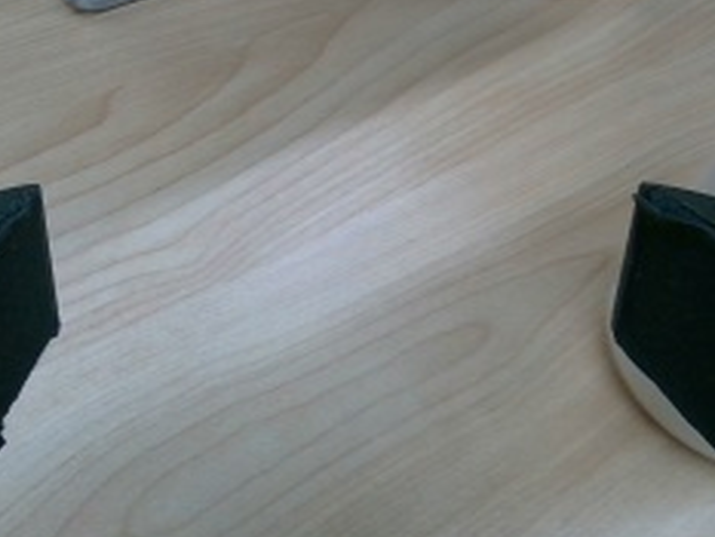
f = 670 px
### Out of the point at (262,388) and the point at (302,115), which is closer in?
the point at (262,388)

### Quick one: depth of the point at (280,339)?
about 7.0 in

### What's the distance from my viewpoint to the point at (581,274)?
about 8.1 in

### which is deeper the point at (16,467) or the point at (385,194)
the point at (385,194)

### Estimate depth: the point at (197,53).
about 9.2 in

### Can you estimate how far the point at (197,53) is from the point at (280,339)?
about 4.6 in

